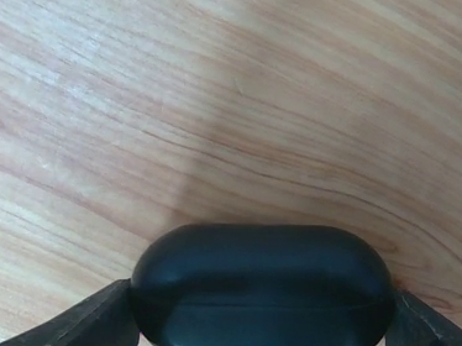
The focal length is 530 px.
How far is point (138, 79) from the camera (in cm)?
12.7
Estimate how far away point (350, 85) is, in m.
0.12
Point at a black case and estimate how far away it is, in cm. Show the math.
Pixel: (261, 278)
Endpoints: (130, 293), (394, 299)
Size in the image = sqrt((394 - 130)**2 + (299 - 293)**2) = 264 px
True size ~ 6.5 cm
Depth = focal length * true size / size in the image = 530 * 6.5 / 264 = 13.0 cm
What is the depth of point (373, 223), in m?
0.14
